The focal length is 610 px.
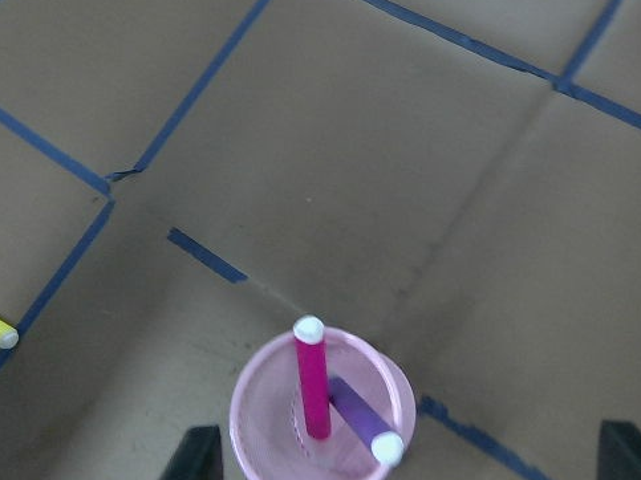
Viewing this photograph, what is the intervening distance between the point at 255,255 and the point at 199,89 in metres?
0.149

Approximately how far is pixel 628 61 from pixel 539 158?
0.095 metres

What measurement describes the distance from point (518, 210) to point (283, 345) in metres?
0.189

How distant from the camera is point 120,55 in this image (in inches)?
20.70

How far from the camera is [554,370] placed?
1.241 feet

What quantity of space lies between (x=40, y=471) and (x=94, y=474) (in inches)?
1.70

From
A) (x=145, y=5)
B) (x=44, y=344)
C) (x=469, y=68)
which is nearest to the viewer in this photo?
(x=469, y=68)

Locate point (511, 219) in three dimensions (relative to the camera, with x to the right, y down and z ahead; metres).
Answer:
(0.129, -0.014, 0.407)

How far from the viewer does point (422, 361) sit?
401 millimetres

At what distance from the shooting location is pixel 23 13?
56.6 cm

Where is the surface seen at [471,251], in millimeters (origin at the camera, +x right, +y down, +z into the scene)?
(102, 8, 409)

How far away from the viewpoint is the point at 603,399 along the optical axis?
367 mm

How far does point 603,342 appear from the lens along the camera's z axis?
374mm

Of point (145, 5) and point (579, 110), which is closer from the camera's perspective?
point (579, 110)

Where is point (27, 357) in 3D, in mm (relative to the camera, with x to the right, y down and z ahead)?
(-218, 87, 478)

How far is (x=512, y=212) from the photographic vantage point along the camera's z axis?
40.8 cm

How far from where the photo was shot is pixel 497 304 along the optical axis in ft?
1.301

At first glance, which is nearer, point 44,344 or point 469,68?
point 469,68

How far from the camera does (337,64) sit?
18.51 inches

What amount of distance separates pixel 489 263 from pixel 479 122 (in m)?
0.103

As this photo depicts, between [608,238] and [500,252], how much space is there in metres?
0.069

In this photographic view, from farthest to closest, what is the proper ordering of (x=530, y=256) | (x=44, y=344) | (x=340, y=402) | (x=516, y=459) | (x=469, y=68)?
(x=44, y=344)
(x=469, y=68)
(x=530, y=256)
(x=516, y=459)
(x=340, y=402)

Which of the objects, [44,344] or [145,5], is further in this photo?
[145,5]
